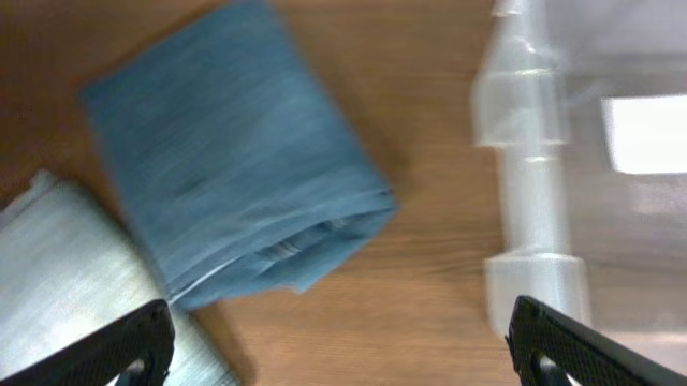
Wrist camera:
Operator: Picture-wise, does getting the folded blue cloth seen at (231, 183) to the pale grey cloth seen at (66, 280) require moving it down or up?
Robot: down
Operator: Which direction, right or left, would a robot push the folded blue cloth seen at (231, 183) to get it to the pale grey cloth seen at (66, 280)?
Robot: left
Operator: Would a 23 cm advance of the gripper push its fingertips past the spot where they're even with the pale grey cloth seen at (66, 280)? Write 1 for yes and 0 for no.
Robot: 1
